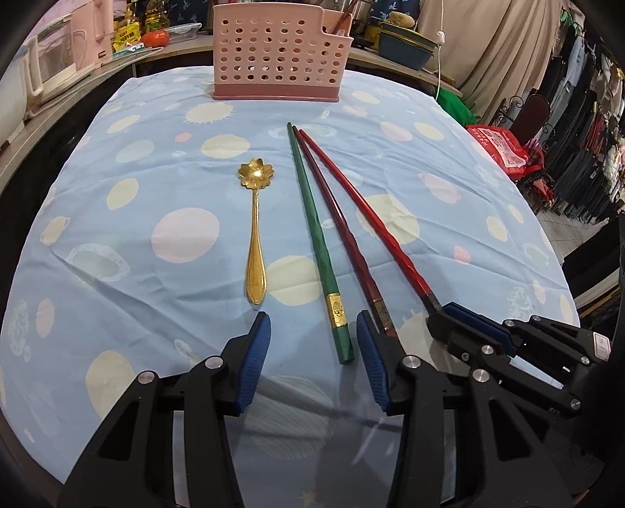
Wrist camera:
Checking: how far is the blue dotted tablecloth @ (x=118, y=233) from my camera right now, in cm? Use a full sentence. The distance from the camera to the blue dotted tablecloth @ (x=118, y=233) is 13.4 cm.
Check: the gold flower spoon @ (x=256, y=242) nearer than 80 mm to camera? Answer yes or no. No
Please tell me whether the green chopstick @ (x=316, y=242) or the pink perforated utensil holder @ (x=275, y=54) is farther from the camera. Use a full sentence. As for the green chopstick @ (x=316, y=242) and the pink perforated utensil holder @ (x=275, y=54), the farther away is the pink perforated utensil holder.
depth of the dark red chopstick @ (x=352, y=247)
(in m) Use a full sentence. The z-distance from the camera to the dark red chopstick @ (x=352, y=247) is 0.157 m.
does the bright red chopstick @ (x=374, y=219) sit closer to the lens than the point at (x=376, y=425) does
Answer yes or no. No
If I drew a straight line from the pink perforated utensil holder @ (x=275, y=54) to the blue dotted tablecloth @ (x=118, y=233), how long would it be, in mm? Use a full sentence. The distance from the pink perforated utensil holder @ (x=275, y=54) to the blue dotted tablecloth @ (x=118, y=233) is 273 mm.
